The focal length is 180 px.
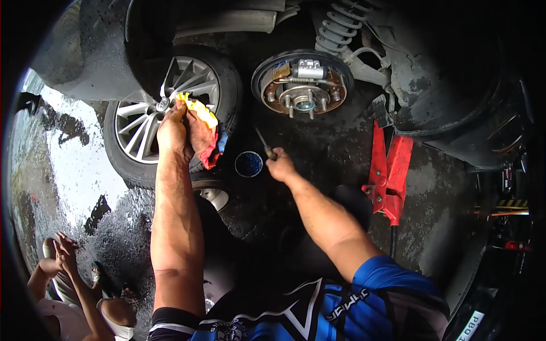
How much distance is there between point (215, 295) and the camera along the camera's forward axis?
348mm

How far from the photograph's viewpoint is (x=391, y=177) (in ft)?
2.29

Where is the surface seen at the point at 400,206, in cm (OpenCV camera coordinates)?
(63.2, 13.8, 69.9)

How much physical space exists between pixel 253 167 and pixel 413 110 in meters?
0.69

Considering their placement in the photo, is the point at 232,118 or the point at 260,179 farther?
the point at 260,179

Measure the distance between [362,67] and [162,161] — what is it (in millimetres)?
696

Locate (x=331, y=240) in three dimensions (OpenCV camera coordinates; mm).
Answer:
(122, 132, 343)

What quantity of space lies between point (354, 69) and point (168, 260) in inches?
30.34

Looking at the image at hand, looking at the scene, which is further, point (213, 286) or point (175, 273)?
point (213, 286)

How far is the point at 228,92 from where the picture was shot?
20.39 inches

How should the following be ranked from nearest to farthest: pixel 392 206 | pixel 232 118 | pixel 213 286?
pixel 213 286, pixel 232 118, pixel 392 206

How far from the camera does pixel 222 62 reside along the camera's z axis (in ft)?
1.69

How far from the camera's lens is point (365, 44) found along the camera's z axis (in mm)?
559

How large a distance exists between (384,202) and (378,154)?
24.8cm

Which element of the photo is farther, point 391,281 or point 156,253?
point 156,253

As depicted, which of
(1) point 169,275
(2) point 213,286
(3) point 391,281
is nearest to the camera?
(3) point 391,281

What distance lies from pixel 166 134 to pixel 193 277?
261 mm

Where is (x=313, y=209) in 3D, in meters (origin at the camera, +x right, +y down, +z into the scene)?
(0.091, 0.070, 0.391)

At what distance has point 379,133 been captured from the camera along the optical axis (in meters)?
0.80

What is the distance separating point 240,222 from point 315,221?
0.43 metres

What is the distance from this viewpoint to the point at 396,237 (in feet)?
2.06

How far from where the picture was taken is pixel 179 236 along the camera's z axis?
255 mm

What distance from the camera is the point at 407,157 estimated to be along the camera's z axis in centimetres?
69.4
